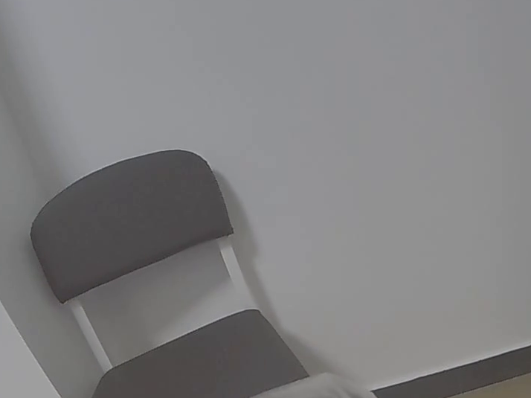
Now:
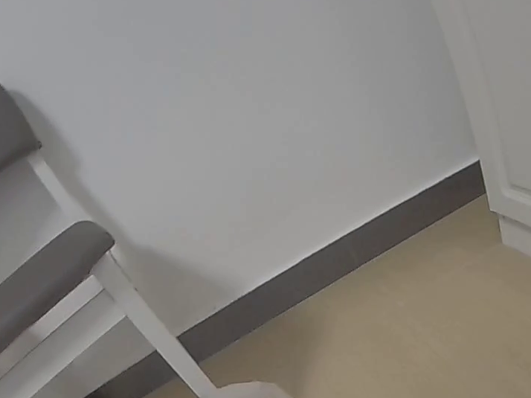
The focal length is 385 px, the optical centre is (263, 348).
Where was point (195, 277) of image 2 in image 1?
[325, 369]
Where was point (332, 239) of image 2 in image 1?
[449, 365]
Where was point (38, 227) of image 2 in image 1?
[203, 294]
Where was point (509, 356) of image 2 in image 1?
out of view
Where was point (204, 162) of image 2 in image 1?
[365, 281]
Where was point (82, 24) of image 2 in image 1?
[295, 133]
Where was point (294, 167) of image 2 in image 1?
[438, 302]
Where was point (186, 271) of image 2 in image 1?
[320, 362]
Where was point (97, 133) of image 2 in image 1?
[282, 233]
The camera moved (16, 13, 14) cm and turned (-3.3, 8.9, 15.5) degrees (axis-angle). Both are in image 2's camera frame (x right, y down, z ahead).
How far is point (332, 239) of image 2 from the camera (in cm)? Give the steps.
Match in image 1: (449, 365)
Lens distortion: too large to triangulate
Depth: about 86.4 cm
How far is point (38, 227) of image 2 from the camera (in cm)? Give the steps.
Match in image 1: (203, 294)
Lens distortion: too large to triangulate
Depth: about 68.6 cm
